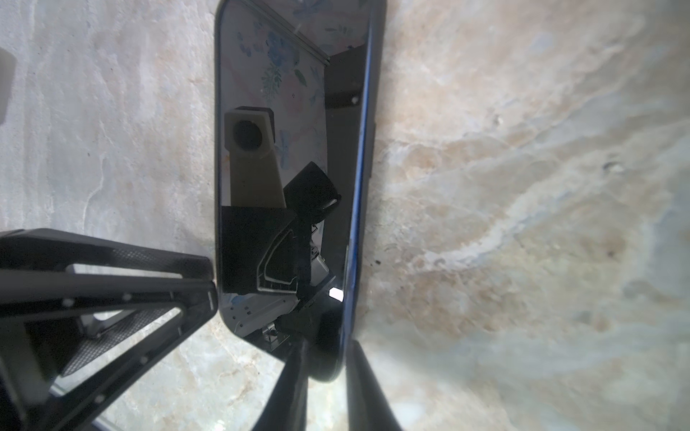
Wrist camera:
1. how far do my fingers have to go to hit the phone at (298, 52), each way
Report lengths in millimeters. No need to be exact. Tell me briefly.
About 10 millimeters left, 99 millimeters up and 59 millimeters forward.
